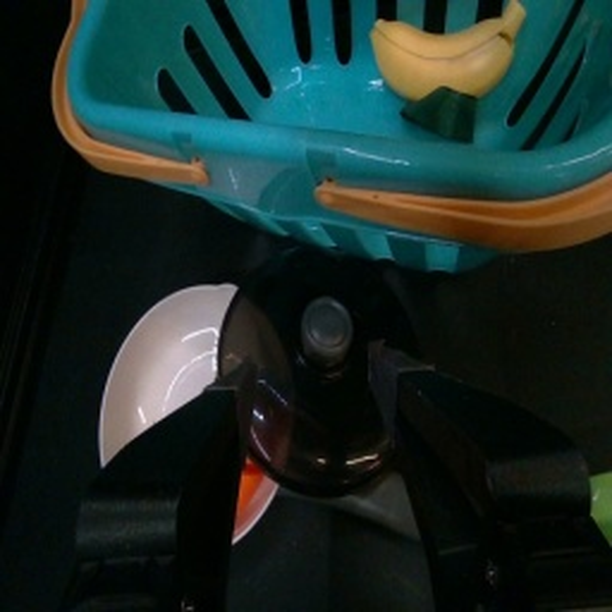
Looking through the camera, point x=127, y=60 is about 204mm away.
Measured point to point, point x=15, y=512 and point x=132, y=118 are 244mm apart.
Looking at point x=132, y=118 and point x=261, y=553, the camera sits closer to point x=132, y=118.
The segment joining point x=58, y=271 and point x=77, y=340 has a length of 57mm.
